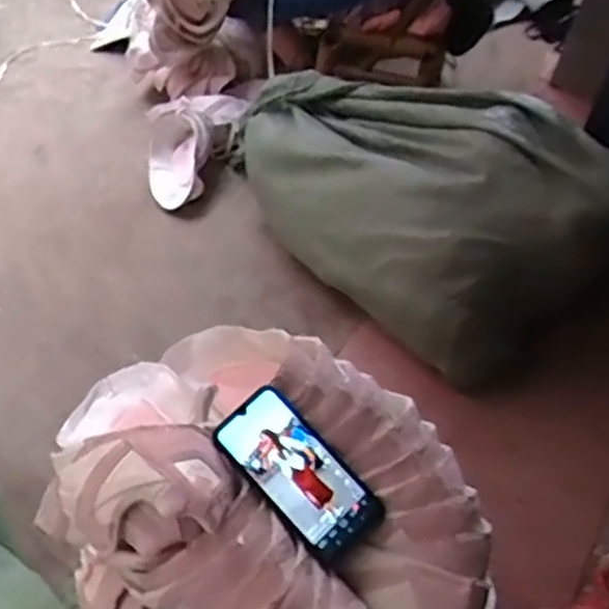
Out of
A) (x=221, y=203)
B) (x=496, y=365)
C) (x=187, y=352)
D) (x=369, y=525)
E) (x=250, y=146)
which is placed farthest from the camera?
(x=221, y=203)

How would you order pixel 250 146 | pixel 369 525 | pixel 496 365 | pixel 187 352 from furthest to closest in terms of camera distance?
pixel 250 146, pixel 496 365, pixel 187 352, pixel 369 525

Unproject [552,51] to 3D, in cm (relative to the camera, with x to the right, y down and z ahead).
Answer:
(77.8, -79.4, 235.4)

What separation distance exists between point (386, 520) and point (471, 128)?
0.82 metres

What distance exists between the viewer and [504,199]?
1.22 meters

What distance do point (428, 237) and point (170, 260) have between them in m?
0.56

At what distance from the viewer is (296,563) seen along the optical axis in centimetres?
61.6

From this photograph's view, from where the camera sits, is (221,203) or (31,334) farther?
(221,203)

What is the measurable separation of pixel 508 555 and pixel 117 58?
1733 mm

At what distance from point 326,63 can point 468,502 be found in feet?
4.73

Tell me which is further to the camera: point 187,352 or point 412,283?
point 412,283

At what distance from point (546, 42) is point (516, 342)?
156.5 centimetres

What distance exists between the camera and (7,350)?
131.8cm

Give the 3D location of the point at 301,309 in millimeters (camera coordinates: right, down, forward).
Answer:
(-7, 11, 1439)

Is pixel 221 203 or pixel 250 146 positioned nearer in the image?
pixel 250 146

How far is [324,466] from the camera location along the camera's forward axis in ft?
2.20

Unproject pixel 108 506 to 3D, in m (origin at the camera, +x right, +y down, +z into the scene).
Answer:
(-0.166, 0.171, 0.592)

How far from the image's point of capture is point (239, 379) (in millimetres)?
823

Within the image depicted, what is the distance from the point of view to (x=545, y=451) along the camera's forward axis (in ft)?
4.10

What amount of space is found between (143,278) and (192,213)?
0.27 m

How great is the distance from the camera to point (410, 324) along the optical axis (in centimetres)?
128.6

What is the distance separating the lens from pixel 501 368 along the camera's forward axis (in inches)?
49.18

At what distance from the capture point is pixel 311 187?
136.3 cm
